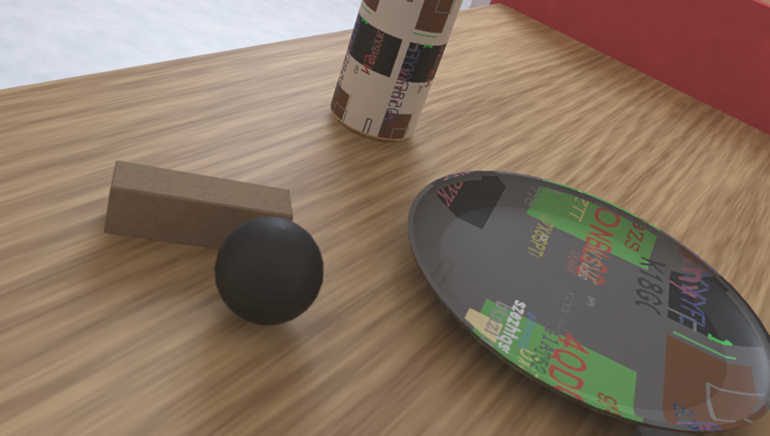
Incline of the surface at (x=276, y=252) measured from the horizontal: 35°
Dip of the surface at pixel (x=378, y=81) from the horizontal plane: 90°
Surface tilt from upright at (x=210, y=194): 90°
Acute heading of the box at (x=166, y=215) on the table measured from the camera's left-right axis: 11°
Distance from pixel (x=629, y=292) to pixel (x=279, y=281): 202 mm
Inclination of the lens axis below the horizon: 30°
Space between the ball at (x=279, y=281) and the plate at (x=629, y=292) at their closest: 51 mm
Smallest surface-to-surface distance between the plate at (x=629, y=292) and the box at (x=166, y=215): 55 mm
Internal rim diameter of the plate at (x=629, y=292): 180 mm
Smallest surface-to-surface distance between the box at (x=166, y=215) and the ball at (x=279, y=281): 15 mm
